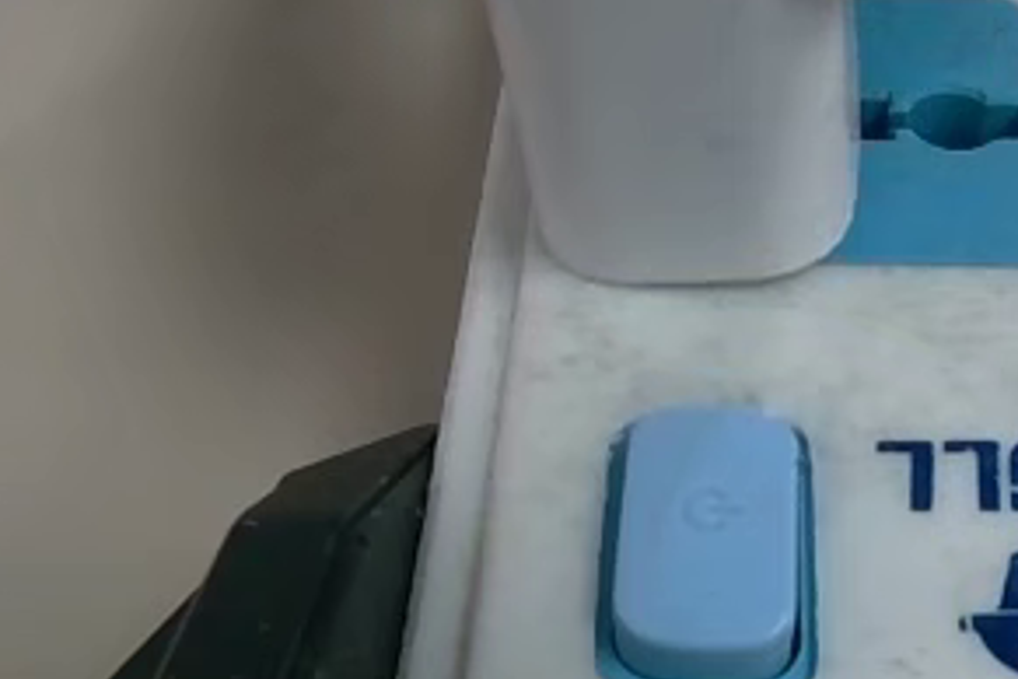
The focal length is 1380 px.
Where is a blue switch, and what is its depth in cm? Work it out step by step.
Location: (711, 547)
Edges: (603, 549), (806, 549)
Apparent size = 806 - 603 = 203 px
True size ~ 1.2 cm
Depth = focal length * true size / apparent size = 1380 * 1.2 / 203 = 8.2 cm
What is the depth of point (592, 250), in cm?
9.8
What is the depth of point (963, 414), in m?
0.094
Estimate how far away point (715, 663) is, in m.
0.080
